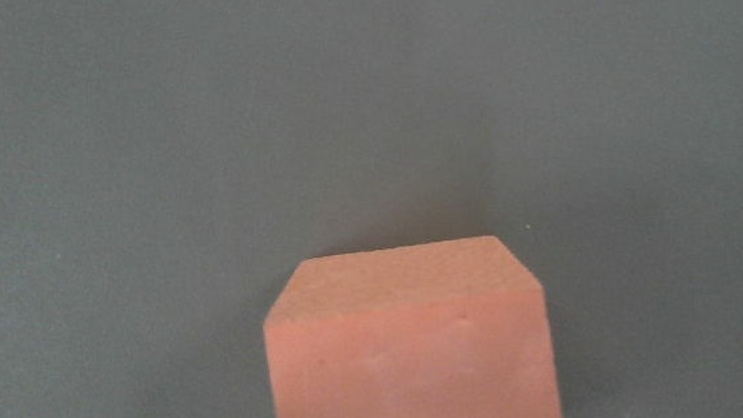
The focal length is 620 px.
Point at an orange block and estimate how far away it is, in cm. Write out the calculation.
Pixel: (416, 346)
Edge pixels: (271, 373), (549, 338)
Apparent size = sqrt((549 - 271)^2 + (373 - 338)^2) = 280 px
True size: about 5.8 cm
Depth = focal length * true size / apparent size = 620 * 5.8 / 280 = 12.8 cm
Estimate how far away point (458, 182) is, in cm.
19.5
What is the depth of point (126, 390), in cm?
18.9
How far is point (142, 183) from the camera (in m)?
0.19
